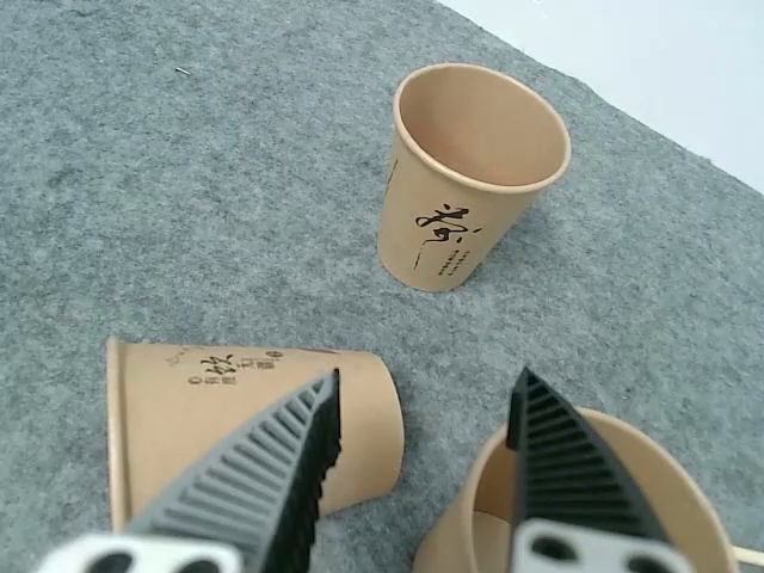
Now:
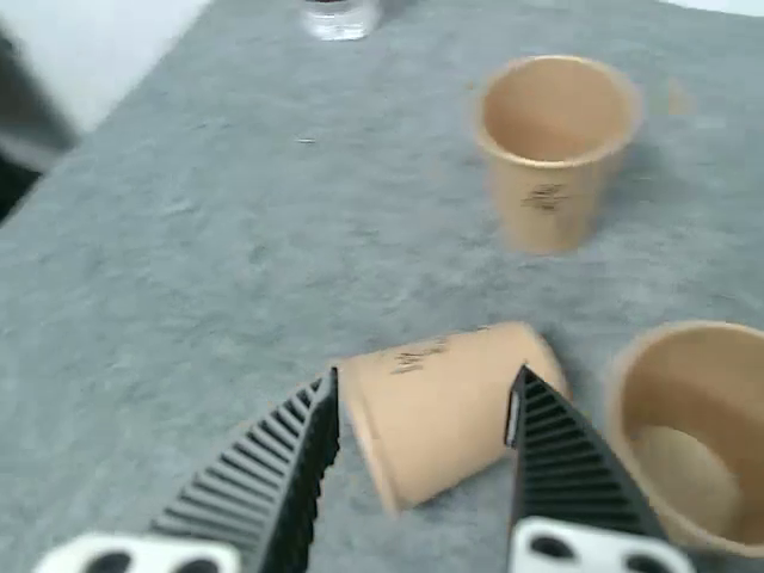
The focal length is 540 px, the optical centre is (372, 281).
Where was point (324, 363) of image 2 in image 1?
[100, 341]
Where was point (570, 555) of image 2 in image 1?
on the gripper
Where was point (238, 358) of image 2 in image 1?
out of view
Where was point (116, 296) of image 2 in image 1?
out of view
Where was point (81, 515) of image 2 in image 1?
out of view
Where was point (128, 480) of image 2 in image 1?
out of view
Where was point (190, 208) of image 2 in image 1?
out of view
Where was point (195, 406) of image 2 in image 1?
out of view
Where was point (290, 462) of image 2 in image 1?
on the gripper
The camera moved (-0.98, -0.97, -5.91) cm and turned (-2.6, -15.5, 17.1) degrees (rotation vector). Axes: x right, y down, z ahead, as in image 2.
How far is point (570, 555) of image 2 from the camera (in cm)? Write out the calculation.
Same point in image 1: it moves with the camera, so can't triangulate
Depth: about 7.5 cm
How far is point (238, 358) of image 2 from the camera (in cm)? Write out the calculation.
Same point in image 1: out of view, so can't triangulate
Depth: about 31.5 cm
